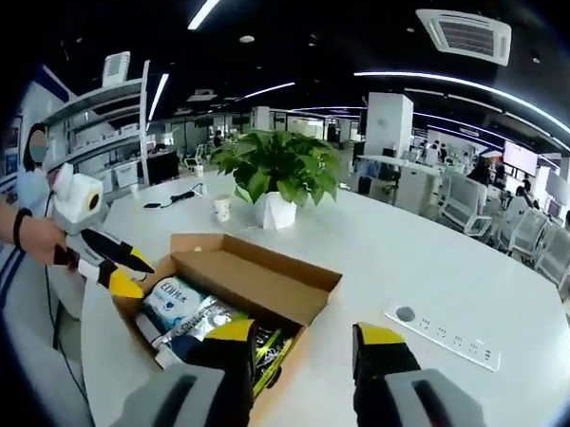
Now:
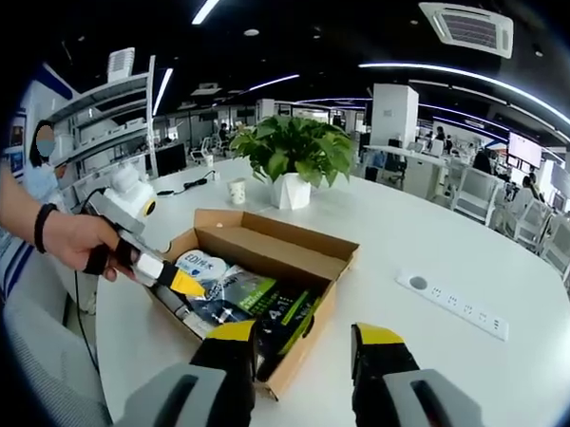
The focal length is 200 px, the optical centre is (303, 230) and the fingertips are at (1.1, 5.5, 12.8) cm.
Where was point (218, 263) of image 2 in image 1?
[191, 296]
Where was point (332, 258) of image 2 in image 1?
[312, 289]
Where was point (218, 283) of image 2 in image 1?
[192, 317]
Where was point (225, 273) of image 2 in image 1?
[199, 307]
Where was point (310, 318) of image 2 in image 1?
[278, 366]
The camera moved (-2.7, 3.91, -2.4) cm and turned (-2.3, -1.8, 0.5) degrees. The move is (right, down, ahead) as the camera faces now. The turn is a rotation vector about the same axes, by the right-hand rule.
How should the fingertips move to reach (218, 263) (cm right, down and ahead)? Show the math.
Match in image 1: (191, 296)
Lens distortion: too large to triangulate
Depth by eye ≈ 30.4 cm
Right of the camera ≈ -14.1 cm
Down from the camera ≈ 5.4 cm
Offset = (right, down, depth) - fingertips = (-14.1, 5.4, 30.4) - (1.1, 5.5, 12.8) = (-15.2, -0.1, 17.6) cm
Would the fingertips close on that exact spot? no
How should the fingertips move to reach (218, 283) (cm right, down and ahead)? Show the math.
Match in image 1: (192, 317)
Lens distortion: too large to triangulate
Depth by eye ≈ 26.9 cm
Right of the camera ≈ -12.5 cm
Down from the camera ≈ 7.8 cm
Offset = (right, down, depth) - fingertips = (-12.5, 7.8, 26.9) - (1.1, 5.5, 12.8) = (-13.6, 2.3, 14.1) cm
Would the fingertips close on that exact spot? no
